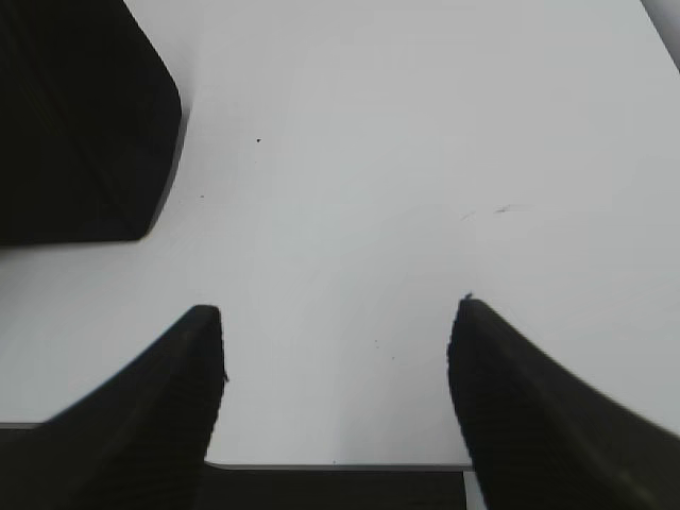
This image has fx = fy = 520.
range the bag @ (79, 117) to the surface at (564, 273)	32.7 cm
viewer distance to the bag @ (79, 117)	33.5 cm
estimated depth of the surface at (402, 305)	34.1 cm
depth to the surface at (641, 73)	43.4 cm
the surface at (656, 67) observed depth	43.6 cm
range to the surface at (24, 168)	34.5 cm
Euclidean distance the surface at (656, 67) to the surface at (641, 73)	1.5 cm
